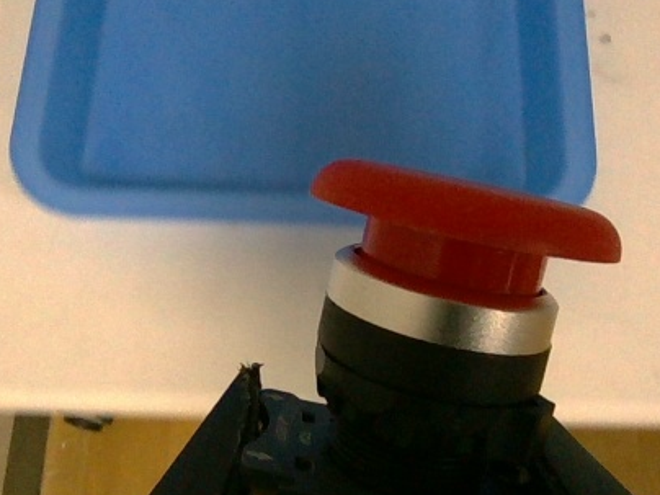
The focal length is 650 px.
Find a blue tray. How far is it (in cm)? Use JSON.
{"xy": [311, 80], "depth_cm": 33.2}
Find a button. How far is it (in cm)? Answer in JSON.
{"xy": [459, 276], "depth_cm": 7.6}
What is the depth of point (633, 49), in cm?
33.8
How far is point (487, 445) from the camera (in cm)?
7.9
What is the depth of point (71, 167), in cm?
31.0
